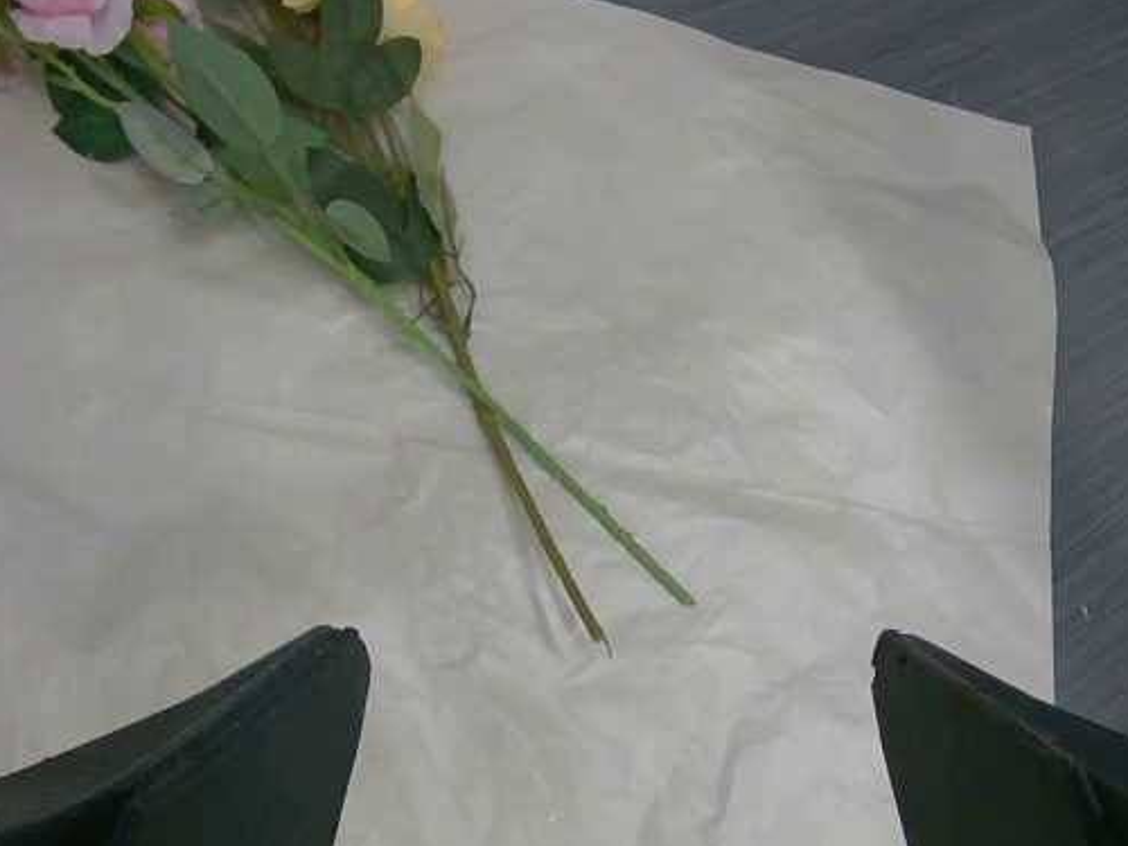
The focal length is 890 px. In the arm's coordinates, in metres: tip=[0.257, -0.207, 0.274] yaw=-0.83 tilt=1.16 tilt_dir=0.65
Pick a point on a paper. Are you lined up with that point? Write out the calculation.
Paper: pixel (763, 278)
Spot straight below the gripper: (499, 729)
Gap right in the picture ≈ 0.130 m
Gap up in the picture ≈ 0.237 m
Picture right, in the arm's axes = (cos(yaw), sin(yaw)) = (cos(-0.83), sin(-0.83)) = (0.675, -0.738)
Picture up, in the arm's axes = (-sin(yaw), cos(yaw)) = (0.738, 0.675)
Move = gap right × picture right + gap up × picture up = 0.130 × (0.675, -0.738) + 0.237 × (0.738, 0.675) = (0.263, 0.064) m
Target = tip + move = (0.257, -0.207) + (0.263, 0.064) = (0.520, -0.143) m
Length of the move = √(0.263² + 0.064²) = 0.271 m
Lined up (within 0.02 m)? 0.271 ≥ 0.02, so no
